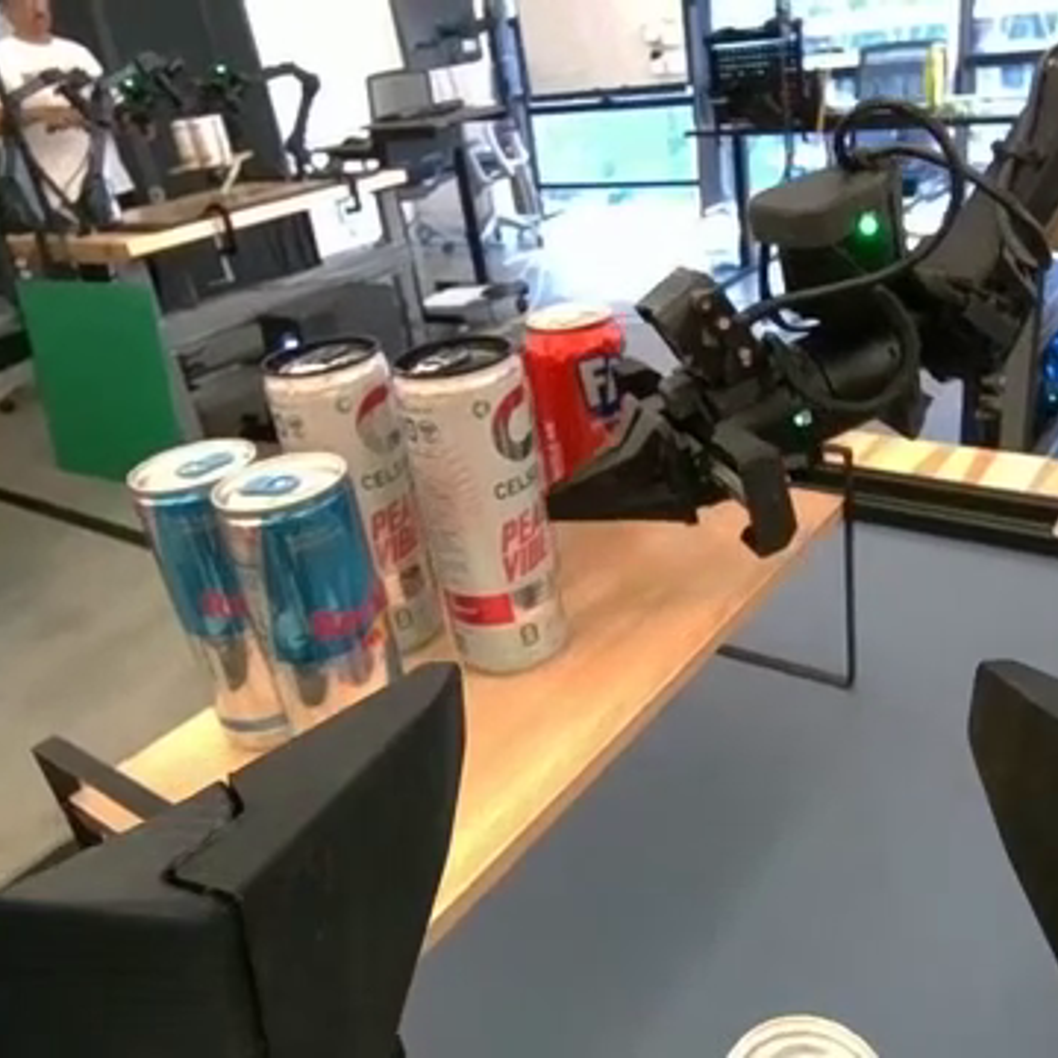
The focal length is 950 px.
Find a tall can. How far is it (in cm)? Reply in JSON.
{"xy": [171, 480], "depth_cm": 36.5}
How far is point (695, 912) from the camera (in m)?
0.504
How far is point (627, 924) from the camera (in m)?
0.503
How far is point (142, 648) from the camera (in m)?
1.949
